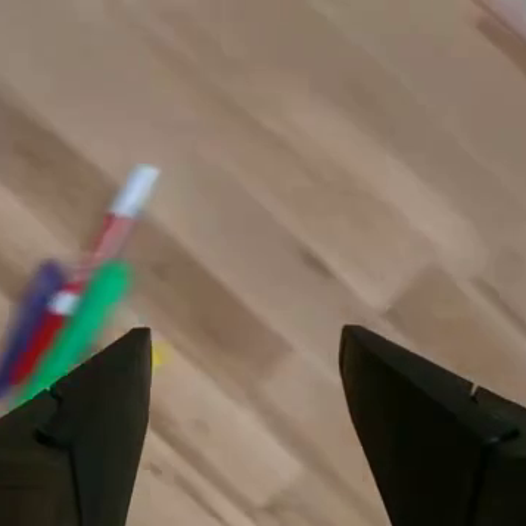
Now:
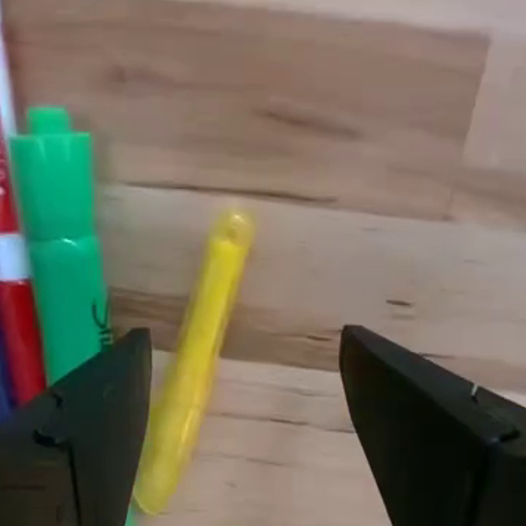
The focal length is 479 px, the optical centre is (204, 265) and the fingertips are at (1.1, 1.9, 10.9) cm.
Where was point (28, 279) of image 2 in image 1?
[65, 316]
